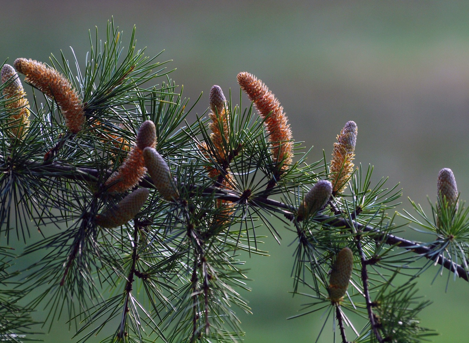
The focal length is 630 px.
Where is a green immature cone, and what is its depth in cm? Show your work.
Location: (446, 192)
Opposite edges: (439, 226), (448, 167)
Apparent span = √((448 − 439)² + (226 − 167)²) = 60 px
Actual span ≈ 3.2 cm
Depth = focal length × actual span ÷ apparent span = 630 × 3.2 ÷ 60 = 33.6 cm
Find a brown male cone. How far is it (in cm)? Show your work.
Location: (54, 90)
Opposite edges: (23, 58), (83, 121)
Apparent span = √((83 − 23)² + (121 − 58)²) = 87 px
Actual span ≈ 4.8 cm
Depth = focal length × actual span ÷ apparent span = 630 × 4.8 ÷ 87 = 34.8 cm
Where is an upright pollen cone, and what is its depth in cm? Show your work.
Location: (271, 119)
Opposite edges: (248, 72), (288, 167)
Apparent span = √((288 − 248)² + (167 − 72)²) = 103 px
Actual span ≈ 5.8 cm
Depth = focal length × actual span ÷ apparent span = 630 × 5.8 ÷ 103 = 35.5 cm
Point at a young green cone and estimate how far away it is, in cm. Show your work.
Location: (340, 275)
Opposite edges: (334, 303), (347, 248)
Apparent span = √((347 − 334)² + (303 − 248)²) = 57 px
Actual span ≈ 2.8 cm
Depth = focal length × actual span ÷ apparent span = 630 × 2.8 ÷ 57 = 30.9 cm
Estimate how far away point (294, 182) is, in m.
0.350
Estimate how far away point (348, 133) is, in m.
0.366
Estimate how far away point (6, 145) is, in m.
0.350
